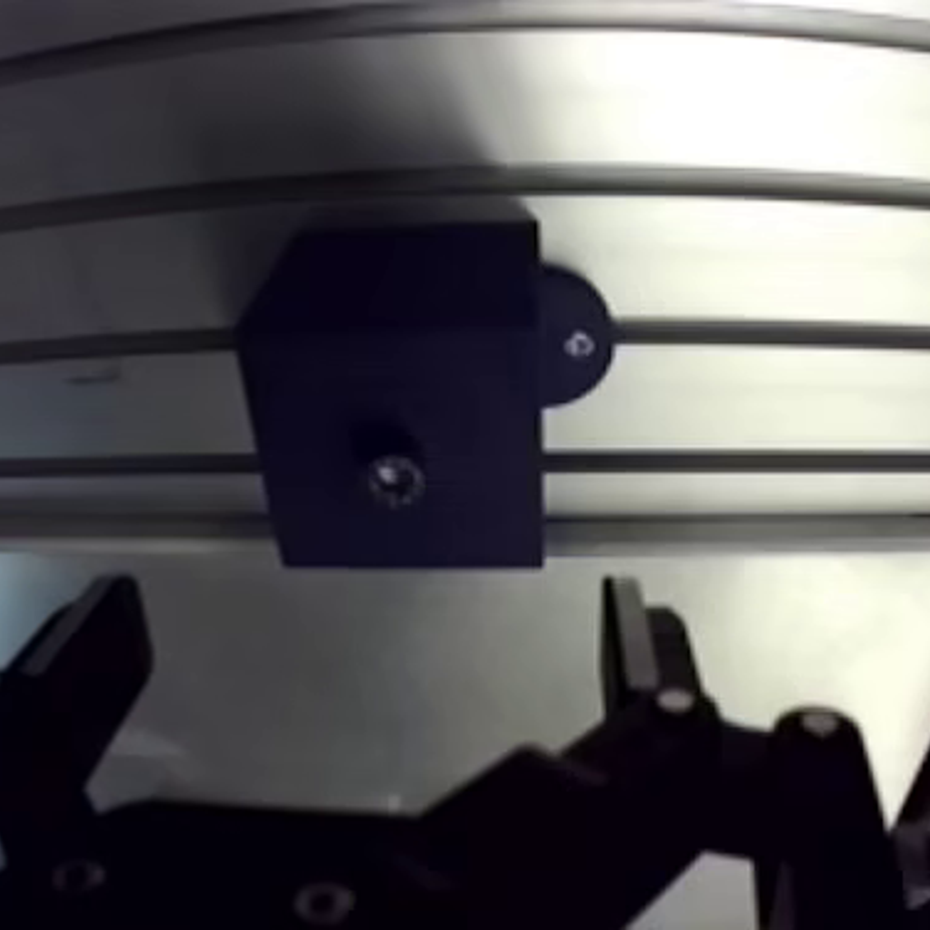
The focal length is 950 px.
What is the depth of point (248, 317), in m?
0.227
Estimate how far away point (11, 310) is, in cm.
28.8
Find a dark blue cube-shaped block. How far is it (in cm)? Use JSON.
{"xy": [387, 327], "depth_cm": 22.2}
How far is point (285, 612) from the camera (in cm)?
35.9
